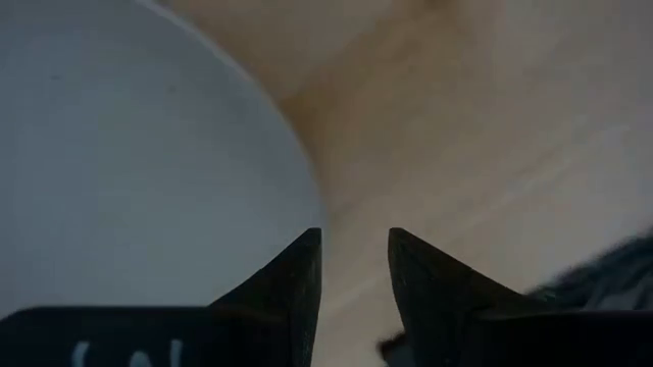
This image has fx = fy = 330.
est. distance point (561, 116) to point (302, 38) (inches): 4
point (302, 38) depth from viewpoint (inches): 4
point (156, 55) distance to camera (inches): 4
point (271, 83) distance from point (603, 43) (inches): 5
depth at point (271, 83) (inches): 5
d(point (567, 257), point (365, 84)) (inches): 6
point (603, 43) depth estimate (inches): 4
